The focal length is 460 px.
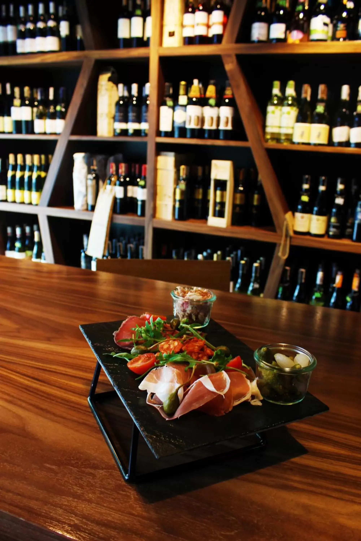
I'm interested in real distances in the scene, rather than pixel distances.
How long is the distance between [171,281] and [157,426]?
3.40ft

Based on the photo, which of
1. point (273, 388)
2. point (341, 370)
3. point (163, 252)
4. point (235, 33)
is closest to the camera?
point (273, 388)

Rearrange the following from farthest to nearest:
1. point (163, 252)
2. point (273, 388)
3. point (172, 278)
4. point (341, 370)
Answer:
1. point (163, 252)
2. point (172, 278)
3. point (341, 370)
4. point (273, 388)

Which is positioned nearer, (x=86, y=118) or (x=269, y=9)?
(x=269, y=9)

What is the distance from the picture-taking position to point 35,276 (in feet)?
4.70

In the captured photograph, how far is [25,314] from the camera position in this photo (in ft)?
3.60

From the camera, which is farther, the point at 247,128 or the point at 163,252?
the point at 163,252

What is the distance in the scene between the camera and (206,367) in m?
0.63

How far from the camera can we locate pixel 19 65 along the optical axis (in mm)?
2721

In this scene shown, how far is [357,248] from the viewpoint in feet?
6.59

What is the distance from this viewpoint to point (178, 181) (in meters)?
2.37

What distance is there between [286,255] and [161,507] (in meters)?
1.72

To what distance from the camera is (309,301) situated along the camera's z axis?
2.31 m

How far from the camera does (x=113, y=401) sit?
0.73 metres

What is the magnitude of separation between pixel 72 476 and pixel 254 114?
1.88 metres

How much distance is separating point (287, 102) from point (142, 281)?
1.24m

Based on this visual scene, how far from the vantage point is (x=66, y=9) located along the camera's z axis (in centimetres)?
262

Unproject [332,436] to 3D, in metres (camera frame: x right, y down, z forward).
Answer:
(0.22, 0.24, 0.66)

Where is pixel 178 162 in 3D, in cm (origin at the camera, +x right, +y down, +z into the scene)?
(-1, -57, 239)

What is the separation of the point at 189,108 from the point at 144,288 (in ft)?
4.06

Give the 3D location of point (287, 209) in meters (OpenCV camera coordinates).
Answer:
(0.51, -0.29, 2.16)

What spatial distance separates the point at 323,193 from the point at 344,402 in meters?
1.61

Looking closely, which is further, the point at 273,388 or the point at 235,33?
the point at 235,33
